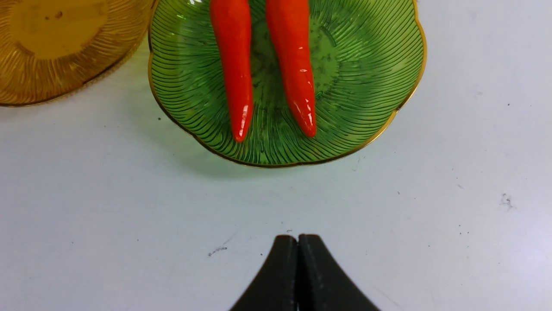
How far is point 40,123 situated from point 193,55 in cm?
16.4

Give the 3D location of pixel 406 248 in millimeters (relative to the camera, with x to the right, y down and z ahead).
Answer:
(104, 73, 334)

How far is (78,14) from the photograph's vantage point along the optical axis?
1.353 ft

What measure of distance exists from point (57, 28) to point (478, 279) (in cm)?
47.0

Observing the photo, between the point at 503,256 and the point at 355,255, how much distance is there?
12.3 cm

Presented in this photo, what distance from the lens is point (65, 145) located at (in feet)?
1.236

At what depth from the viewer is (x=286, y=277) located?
8.9 cm

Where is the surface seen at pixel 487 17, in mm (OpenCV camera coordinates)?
(206, -146, 398)

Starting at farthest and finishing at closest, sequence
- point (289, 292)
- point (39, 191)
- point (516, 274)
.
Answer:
point (39, 191) > point (516, 274) > point (289, 292)

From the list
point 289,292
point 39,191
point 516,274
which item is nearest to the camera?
point 289,292

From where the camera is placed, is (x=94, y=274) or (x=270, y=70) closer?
(x=94, y=274)

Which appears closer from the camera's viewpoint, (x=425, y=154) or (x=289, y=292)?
(x=289, y=292)

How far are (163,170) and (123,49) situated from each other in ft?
0.435

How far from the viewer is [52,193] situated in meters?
0.363

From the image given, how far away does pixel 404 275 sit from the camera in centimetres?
32.8

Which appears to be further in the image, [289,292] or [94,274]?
[94,274]

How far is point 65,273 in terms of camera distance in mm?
342

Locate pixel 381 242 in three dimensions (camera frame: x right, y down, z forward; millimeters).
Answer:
(84, 69, 336)

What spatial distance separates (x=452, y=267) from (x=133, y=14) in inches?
15.25

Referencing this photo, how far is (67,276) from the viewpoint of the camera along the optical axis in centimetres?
34.1

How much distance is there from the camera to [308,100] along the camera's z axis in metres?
0.352

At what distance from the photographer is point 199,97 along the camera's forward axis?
1.218 feet

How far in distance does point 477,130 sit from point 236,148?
0.729 feet
